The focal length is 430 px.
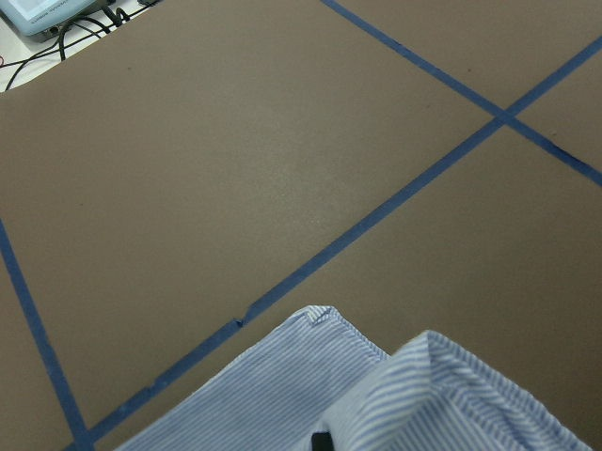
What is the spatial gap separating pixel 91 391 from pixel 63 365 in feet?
0.110

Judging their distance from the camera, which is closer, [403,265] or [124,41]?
[403,265]

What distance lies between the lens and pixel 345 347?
28.1 cm

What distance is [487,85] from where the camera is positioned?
376mm

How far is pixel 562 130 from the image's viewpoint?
1.118 feet

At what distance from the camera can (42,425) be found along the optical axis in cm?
29.6

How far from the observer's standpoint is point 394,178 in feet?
1.131

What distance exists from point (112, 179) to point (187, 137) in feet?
0.257

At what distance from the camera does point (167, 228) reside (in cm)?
35.9

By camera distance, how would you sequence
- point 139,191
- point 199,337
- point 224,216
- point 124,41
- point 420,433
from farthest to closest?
point 124,41, point 139,191, point 224,216, point 199,337, point 420,433

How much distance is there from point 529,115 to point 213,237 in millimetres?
273

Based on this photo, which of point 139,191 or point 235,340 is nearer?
point 235,340

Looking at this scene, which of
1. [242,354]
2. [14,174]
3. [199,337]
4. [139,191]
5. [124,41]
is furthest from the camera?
[124,41]

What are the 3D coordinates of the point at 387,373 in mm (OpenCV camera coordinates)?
(40, 71, 206)

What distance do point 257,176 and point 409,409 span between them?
0.745ft

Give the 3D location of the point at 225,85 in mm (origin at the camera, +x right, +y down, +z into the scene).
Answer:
(-77, -140, 436)

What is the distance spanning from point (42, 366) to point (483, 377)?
0.984 feet

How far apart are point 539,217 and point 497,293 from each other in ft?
0.222

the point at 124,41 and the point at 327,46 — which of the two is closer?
the point at 327,46

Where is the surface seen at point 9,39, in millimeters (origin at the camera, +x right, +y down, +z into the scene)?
(-505, -319, 747)

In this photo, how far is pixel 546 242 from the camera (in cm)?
29.8

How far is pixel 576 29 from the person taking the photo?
390 mm

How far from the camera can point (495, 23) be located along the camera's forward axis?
0.412m
